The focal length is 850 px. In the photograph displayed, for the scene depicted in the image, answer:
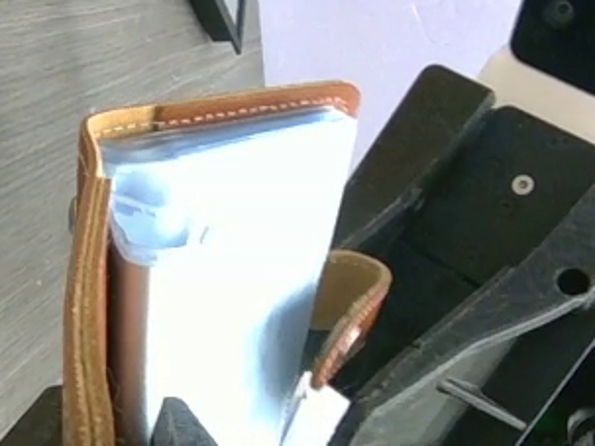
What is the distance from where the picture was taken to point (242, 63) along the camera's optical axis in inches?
28.02

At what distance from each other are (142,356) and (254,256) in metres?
0.035

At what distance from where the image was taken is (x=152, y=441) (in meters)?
0.114

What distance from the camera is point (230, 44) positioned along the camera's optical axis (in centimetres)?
61.9

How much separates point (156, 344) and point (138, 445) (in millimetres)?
15

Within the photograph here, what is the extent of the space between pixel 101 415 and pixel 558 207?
0.614 feet

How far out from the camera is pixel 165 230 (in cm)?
13.0

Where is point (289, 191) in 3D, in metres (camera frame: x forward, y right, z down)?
(0.150, -0.002, -0.005)

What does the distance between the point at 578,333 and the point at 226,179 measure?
0.144 metres

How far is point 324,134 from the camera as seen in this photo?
149 mm

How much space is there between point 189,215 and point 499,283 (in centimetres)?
12.0

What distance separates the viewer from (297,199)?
0.500 ft

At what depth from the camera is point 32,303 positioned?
0.355m

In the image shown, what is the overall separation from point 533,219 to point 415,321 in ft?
0.146

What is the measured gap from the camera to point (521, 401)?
24.8 cm

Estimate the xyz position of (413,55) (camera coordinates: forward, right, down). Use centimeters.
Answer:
(78.4, 9.4, -14.3)

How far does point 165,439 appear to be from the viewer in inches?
4.35

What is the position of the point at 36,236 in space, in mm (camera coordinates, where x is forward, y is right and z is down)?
(361, -115, 5)
